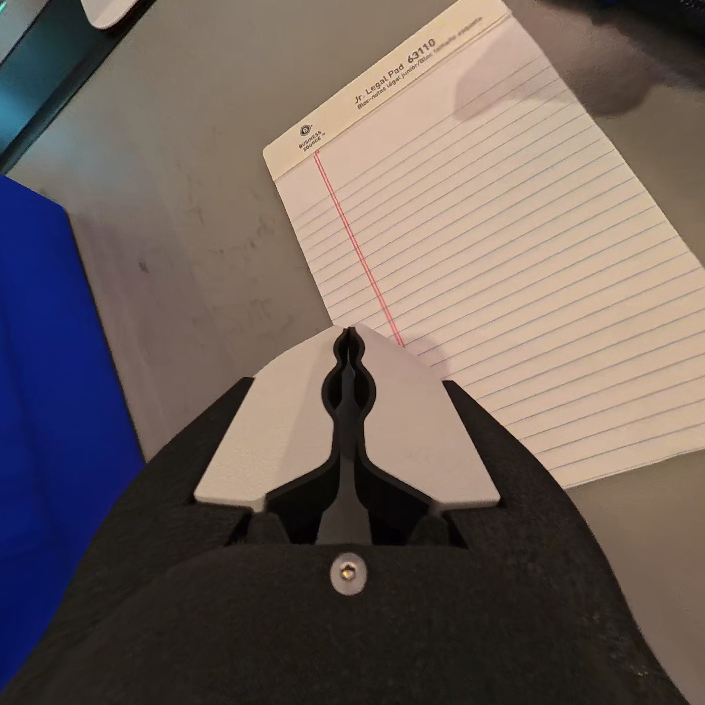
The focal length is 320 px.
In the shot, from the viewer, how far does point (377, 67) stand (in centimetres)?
15.9

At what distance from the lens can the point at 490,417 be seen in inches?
3.31

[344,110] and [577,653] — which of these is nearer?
[577,653]

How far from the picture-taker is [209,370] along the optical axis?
17.9 centimetres

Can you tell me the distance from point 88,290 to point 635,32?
0.314 meters

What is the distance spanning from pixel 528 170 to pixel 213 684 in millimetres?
171

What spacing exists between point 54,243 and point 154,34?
16.2 centimetres

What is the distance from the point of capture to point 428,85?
0.148 metres

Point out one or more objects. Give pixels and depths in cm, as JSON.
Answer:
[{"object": "white lined notepad", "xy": [508, 255], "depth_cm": 13.0}, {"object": "blue panel", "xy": [23, 380], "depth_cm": 15.2}]

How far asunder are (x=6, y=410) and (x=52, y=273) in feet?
0.327

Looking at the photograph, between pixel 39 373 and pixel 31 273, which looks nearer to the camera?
pixel 39 373

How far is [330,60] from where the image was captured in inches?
6.69

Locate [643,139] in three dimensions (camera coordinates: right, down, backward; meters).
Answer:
(0.109, -0.079, -0.118)

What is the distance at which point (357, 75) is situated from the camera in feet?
0.536

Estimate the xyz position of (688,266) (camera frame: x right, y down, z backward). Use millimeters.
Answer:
(116, -30, -110)

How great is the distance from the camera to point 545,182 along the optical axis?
12.8 centimetres

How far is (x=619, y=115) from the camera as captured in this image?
0.122 metres

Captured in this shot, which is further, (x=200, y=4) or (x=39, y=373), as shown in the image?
(x=200, y=4)
